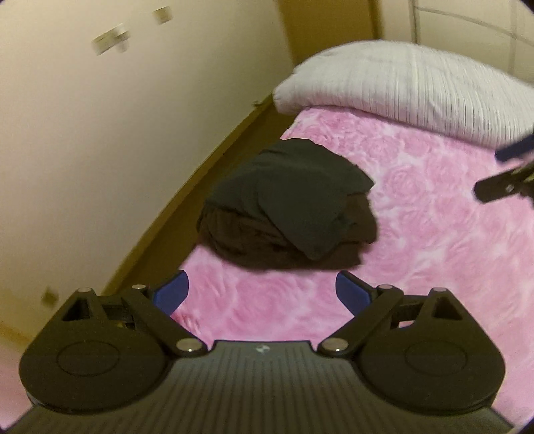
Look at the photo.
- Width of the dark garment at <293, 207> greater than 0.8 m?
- No
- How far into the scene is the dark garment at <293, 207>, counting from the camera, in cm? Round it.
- About 45 cm
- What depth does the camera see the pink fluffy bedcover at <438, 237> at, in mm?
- About 425 mm
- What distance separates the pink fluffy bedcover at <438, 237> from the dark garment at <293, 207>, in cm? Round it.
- About 32 cm
